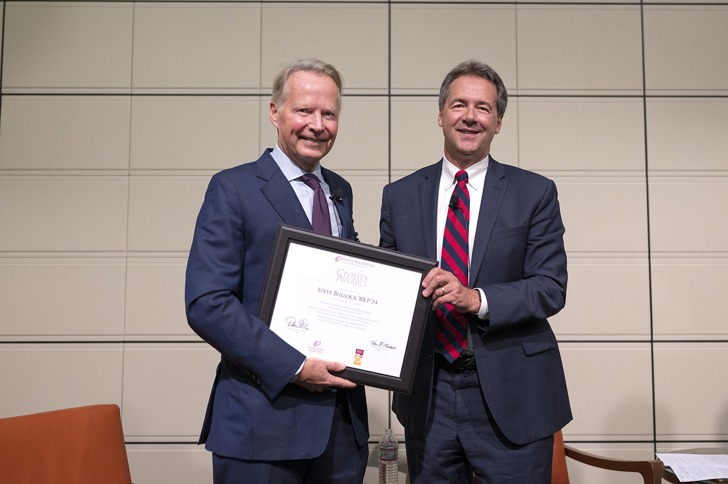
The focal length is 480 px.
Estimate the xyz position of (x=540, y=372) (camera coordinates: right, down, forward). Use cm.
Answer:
(63, 47, 172)

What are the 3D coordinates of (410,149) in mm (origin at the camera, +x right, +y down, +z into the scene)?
(320, -633, 3309)

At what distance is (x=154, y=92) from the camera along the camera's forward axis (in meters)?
3.32

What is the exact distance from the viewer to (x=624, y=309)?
3264 millimetres

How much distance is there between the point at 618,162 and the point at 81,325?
3823mm

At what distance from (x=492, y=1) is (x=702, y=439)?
10.9 ft

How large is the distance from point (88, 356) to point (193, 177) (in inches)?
54.6

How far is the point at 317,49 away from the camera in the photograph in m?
3.33

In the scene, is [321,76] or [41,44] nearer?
[321,76]

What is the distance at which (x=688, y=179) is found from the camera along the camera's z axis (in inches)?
132

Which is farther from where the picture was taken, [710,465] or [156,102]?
[156,102]

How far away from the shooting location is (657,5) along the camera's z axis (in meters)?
3.38

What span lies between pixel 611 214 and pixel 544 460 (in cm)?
214

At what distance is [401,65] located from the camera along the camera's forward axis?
3.34 m

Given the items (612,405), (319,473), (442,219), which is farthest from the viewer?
(612,405)

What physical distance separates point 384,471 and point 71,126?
3103mm

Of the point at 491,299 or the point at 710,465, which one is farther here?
the point at 710,465

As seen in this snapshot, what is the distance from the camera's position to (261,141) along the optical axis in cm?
331

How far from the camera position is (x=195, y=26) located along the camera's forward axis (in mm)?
3336

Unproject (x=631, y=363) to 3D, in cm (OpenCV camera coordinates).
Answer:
(180, 82, 325)

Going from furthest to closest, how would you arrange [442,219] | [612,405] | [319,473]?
[612,405]
[442,219]
[319,473]

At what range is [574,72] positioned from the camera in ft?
11.0

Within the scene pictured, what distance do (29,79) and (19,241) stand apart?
44.3 inches
